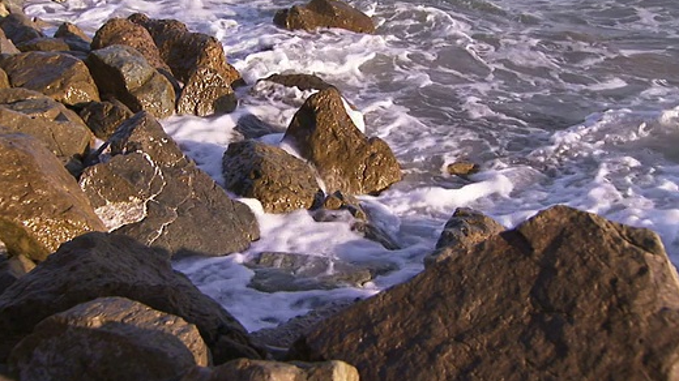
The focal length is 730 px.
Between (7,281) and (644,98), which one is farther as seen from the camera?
(644,98)

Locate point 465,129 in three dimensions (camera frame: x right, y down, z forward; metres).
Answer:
(1.46, -0.70, 8.32)

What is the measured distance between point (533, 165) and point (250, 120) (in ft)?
9.94

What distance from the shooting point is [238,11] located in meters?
12.8

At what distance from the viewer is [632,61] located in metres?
10.3

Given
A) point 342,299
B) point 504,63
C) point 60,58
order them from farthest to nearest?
point 504,63 → point 60,58 → point 342,299

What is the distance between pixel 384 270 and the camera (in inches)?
211

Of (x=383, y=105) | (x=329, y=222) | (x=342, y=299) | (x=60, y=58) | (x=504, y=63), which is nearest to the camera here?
(x=342, y=299)

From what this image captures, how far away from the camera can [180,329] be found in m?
2.74

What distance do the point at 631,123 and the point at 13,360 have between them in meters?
7.37

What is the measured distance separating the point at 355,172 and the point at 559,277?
3.99m

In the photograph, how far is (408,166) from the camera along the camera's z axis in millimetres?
7345

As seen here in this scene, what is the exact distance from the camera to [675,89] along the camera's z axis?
9.35 m

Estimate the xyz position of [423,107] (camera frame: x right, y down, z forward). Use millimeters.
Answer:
(1050, -1033, 8983)

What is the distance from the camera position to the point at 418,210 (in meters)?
6.49

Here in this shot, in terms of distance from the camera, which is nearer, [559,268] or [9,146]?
[559,268]

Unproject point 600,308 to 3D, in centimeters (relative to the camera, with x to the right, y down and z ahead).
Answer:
(92, 42, 255)

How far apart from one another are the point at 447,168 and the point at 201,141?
2.46 metres

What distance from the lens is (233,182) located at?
19.8 feet

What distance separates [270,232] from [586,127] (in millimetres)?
4433

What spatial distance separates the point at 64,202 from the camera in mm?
4056

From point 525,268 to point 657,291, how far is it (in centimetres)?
47

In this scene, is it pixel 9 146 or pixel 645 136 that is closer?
pixel 9 146
